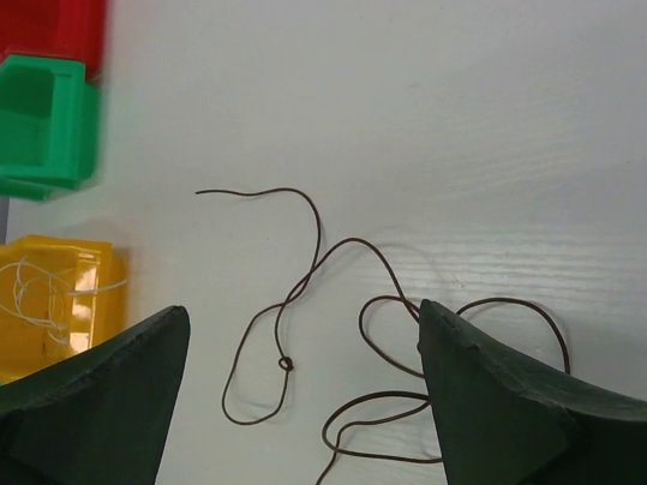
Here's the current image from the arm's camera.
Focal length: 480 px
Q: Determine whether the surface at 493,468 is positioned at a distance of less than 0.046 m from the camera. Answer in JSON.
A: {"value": false}
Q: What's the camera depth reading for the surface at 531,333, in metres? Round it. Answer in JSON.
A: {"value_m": 0.20}
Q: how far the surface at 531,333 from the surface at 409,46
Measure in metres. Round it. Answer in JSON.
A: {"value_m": 0.16}
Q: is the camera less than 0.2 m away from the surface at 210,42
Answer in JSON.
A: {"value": false}
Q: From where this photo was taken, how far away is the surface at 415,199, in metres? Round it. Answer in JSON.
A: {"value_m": 0.24}
